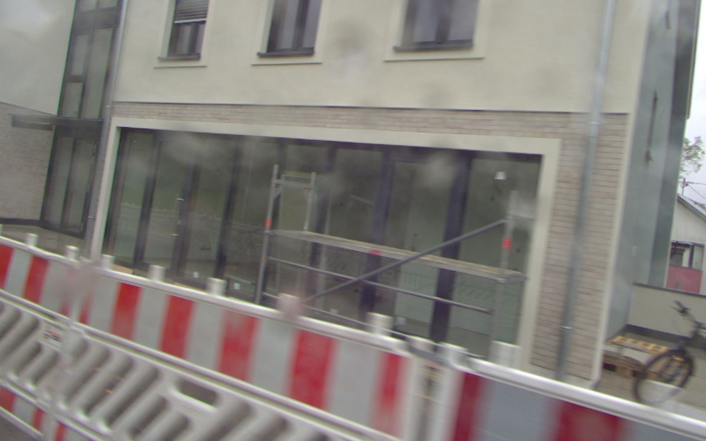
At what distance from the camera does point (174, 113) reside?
955 cm

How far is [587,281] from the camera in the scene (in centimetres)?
553

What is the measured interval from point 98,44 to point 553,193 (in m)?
14.6

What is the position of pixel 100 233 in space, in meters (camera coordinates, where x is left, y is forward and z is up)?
(4.82, 10.45, -0.23)

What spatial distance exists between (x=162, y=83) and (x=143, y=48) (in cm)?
102

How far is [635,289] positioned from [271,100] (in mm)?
8788

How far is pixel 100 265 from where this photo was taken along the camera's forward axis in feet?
34.5

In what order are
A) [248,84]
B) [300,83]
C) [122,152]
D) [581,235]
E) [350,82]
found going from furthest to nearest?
[122,152] → [248,84] → [300,83] → [350,82] → [581,235]

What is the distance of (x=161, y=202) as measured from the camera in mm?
11452

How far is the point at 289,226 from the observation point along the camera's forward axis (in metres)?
8.17

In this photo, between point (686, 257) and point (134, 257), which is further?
point (686, 257)

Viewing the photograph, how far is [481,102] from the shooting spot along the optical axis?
637 centimetres

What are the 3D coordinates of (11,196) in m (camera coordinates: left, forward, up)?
(8.88, 14.32, 0.60)

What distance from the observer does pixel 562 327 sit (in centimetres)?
561

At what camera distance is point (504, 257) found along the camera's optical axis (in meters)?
8.58

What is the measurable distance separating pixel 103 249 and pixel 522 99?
833 centimetres

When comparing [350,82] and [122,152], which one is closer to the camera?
[350,82]

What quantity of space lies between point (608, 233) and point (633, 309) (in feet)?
23.6

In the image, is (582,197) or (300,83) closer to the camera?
(582,197)

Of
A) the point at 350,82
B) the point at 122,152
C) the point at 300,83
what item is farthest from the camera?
the point at 122,152

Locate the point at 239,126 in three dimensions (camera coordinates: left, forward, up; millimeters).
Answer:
(1795, 8556, 1441)

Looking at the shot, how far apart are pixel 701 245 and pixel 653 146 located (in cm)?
2581

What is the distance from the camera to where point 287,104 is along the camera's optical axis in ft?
26.5
